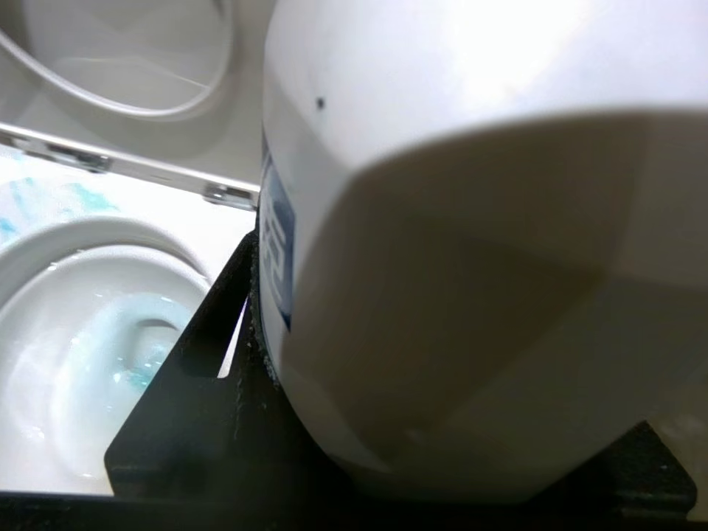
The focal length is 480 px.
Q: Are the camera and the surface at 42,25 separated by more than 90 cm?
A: no
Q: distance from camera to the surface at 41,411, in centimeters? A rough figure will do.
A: It's roughly 54 cm from the lens.
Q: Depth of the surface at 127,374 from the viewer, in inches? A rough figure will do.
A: 24 in, roughly.
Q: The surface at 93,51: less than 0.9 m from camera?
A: yes
